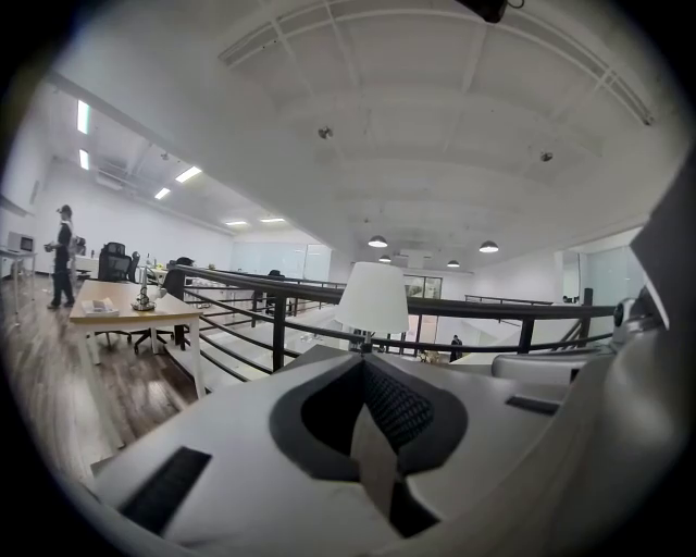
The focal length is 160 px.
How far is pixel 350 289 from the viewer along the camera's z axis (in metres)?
0.409

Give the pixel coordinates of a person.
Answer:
(61, 256)

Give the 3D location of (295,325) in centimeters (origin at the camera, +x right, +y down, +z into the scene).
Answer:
(-32.6, 27.3, 85.7)

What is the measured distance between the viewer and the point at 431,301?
27.69 inches

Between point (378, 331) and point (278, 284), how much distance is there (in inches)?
27.69

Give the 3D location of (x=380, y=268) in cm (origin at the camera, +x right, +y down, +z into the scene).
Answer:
(6.5, -2.1, 40.8)

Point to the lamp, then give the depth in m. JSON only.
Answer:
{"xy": [372, 297], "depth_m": 0.388}

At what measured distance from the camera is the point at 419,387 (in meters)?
0.066

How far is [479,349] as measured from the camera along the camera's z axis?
0.662 m

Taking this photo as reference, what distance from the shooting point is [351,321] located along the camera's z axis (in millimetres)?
378

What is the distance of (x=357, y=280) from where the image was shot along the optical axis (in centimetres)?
41.0

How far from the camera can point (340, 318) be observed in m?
0.394

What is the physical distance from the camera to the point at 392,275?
1.351 ft
